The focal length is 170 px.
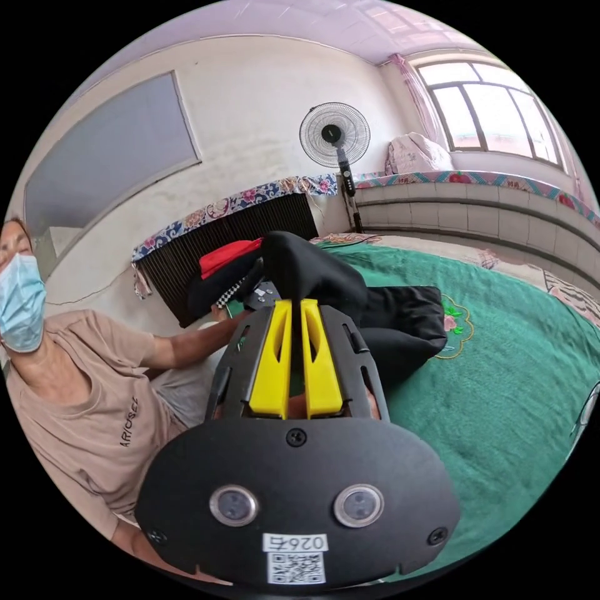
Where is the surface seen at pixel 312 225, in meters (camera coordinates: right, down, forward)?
(0.163, -0.977, 2.018)

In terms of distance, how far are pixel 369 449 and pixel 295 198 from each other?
220.5 cm

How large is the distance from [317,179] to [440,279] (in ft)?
6.31

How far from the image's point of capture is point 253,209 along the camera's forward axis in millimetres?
1712

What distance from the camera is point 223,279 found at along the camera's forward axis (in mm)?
1260

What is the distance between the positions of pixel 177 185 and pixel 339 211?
204.7 centimetres

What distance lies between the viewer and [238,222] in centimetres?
170.3

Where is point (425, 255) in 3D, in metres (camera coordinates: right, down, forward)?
(0.733, -0.288, 0.838)

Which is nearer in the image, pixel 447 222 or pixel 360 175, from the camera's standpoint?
pixel 447 222

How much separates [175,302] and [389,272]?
2.09 metres

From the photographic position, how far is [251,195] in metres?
1.65

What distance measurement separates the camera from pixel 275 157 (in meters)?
1.67

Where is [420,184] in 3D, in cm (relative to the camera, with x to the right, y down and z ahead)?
(123.1, -122.4, 126.7)

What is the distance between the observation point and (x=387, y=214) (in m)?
1.80

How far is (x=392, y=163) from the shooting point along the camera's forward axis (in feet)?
6.99

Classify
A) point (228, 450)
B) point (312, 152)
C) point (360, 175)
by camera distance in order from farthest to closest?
1. point (360, 175)
2. point (312, 152)
3. point (228, 450)

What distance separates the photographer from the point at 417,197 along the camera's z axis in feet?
4.53

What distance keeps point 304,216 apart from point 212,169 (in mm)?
1242

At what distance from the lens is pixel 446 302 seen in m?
0.53

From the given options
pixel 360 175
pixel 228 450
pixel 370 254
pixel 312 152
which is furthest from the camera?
pixel 360 175

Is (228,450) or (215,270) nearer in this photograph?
(228,450)

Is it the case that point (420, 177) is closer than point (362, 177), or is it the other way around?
point (420, 177)

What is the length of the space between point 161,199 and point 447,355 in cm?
258.5
